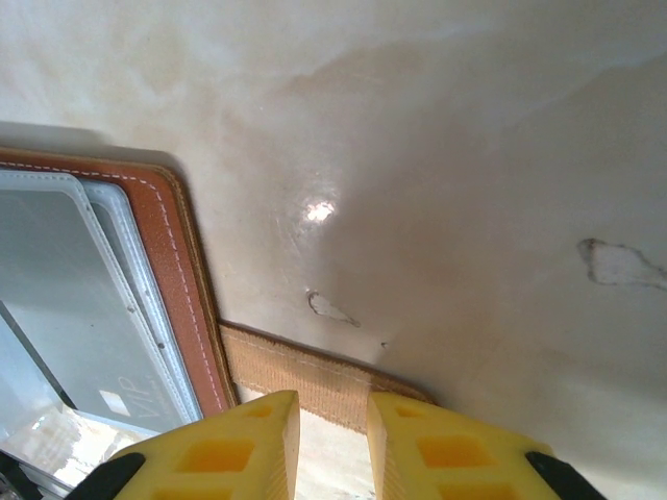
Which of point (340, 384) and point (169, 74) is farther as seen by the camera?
point (340, 384)

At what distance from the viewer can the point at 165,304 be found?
99 mm

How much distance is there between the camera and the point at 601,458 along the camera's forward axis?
79 millimetres

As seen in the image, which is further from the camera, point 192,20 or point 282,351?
point 282,351

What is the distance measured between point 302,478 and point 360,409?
0.050m

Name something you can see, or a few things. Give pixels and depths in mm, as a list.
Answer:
- table [438, 156]: 61 mm

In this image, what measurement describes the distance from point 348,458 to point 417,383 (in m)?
0.042

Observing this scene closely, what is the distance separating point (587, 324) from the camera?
0.066m

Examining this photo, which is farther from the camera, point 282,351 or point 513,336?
point 282,351

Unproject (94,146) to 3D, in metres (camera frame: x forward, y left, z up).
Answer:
(0.089, 0.052, 0.024)

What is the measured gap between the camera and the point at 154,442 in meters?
0.067

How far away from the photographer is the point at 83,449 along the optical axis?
0.211 m

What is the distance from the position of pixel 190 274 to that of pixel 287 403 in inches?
1.40

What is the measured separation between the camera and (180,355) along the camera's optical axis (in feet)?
0.354

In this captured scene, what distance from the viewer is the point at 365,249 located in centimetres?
7.5

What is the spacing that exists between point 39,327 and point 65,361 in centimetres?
1.5

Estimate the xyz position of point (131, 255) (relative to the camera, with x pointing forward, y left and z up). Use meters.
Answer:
(0.091, 0.045, 0.000)

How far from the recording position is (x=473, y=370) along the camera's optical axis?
0.262 feet
